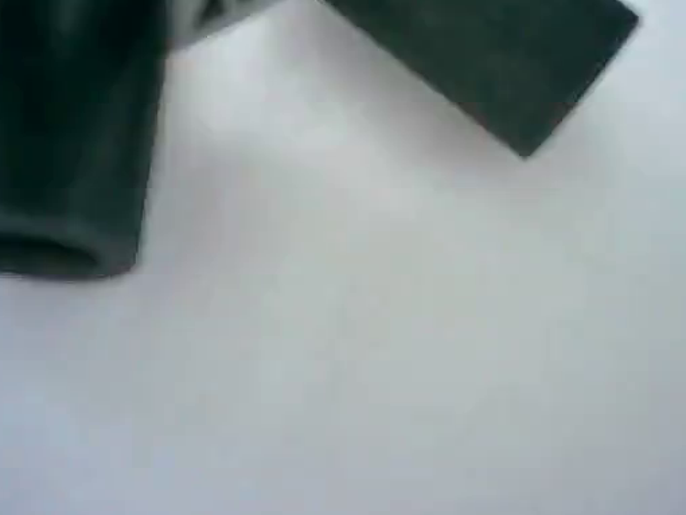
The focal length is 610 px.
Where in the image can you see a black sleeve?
(46, 112)

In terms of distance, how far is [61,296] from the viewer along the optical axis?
0.160 meters

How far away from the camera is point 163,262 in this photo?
0.159 meters

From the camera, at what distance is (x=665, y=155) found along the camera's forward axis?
0.159m

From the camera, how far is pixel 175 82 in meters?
0.146

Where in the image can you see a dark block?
(483, 28)

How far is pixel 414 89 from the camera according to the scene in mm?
150

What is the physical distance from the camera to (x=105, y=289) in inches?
6.27
